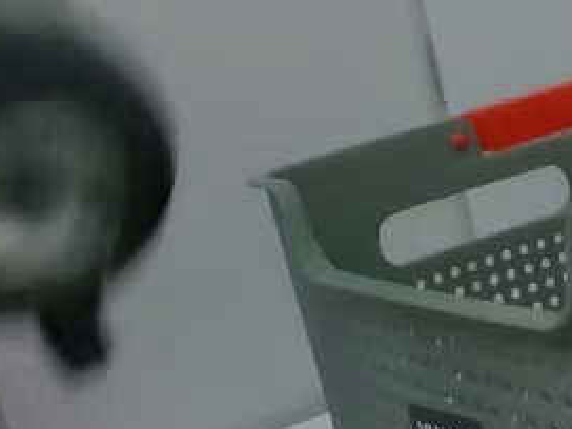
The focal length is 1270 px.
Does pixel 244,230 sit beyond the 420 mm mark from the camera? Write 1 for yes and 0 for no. 1
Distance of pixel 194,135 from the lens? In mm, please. Approx. 858 mm
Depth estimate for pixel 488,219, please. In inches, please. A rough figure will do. Approx. 37 in
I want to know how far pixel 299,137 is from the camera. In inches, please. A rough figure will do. Approx. 35 in
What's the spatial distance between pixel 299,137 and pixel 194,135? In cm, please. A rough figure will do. Approx. 8 cm
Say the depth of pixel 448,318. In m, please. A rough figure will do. Approx. 0.41 m
